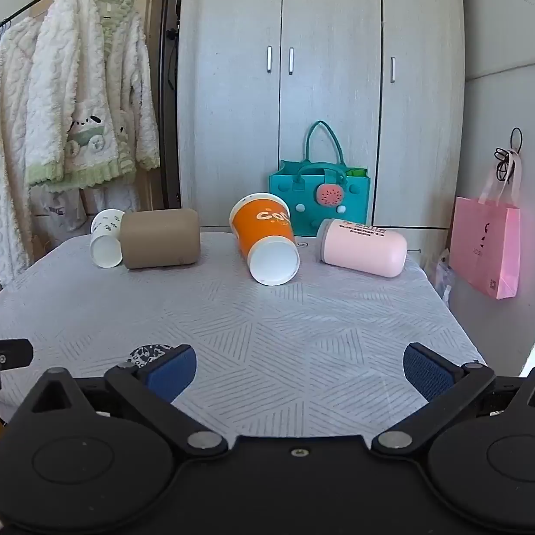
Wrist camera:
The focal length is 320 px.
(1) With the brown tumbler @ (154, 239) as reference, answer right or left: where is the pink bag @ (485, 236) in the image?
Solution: right
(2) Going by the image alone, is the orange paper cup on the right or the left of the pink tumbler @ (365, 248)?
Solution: left
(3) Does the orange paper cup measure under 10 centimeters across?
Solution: Yes
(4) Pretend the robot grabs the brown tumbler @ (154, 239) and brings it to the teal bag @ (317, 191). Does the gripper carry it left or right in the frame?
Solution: right
